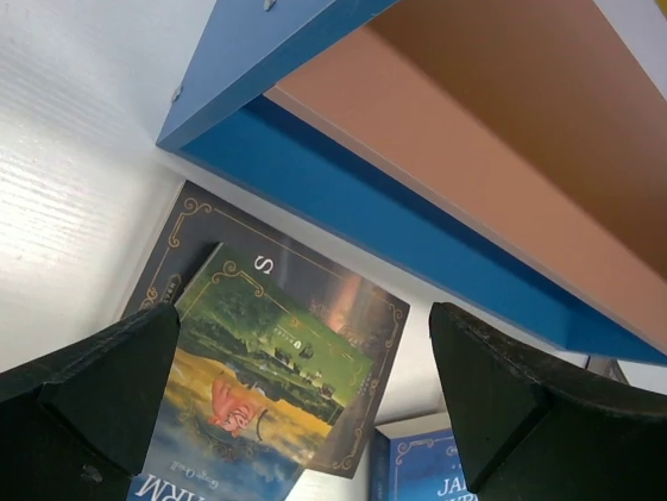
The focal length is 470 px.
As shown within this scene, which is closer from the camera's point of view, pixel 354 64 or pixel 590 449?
pixel 590 449

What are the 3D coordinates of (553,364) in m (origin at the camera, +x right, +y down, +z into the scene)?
(0.043, 0.022, 0.091)

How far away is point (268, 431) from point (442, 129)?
217 millimetres

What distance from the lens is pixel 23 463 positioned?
7.1cm

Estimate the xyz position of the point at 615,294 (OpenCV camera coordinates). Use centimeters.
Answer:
(20.9, 3.3, 34.7)

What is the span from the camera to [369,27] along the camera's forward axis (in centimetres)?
21.3

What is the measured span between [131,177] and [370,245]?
18.9 centimetres

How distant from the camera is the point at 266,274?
31.5 centimetres

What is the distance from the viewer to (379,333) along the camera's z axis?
0.371 m

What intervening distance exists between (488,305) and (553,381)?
409mm

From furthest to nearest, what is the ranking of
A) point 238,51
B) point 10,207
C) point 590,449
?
point 10,207 > point 238,51 > point 590,449

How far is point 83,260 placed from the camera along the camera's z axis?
26.7 cm

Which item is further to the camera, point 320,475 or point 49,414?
point 320,475

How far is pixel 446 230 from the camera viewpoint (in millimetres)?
437

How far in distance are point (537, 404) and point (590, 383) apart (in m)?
0.011

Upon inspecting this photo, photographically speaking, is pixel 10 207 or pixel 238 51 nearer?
pixel 238 51

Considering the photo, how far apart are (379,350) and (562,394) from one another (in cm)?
30.2

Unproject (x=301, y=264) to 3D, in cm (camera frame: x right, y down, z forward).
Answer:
(-2.3, 1.0, 33.1)

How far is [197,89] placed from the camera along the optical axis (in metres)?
0.249

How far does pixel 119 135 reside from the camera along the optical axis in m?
0.280

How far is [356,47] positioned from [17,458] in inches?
7.76

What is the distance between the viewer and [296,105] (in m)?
0.197

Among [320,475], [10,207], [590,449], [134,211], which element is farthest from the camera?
[320,475]
